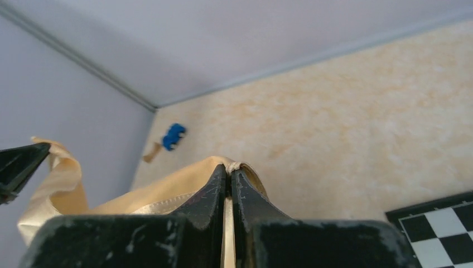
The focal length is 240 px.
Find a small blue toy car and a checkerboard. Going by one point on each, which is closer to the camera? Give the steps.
Small blue toy car: pixel (176, 131), depth ≈ 80.9 cm
Checkerboard: pixel (437, 228), depth ≈ 35.3 cm
Depths: 35.3 < 80.9
Closer to the camera: checkerboard
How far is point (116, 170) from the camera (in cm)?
88.7
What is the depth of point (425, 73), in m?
0.48
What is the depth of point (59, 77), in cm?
77.0
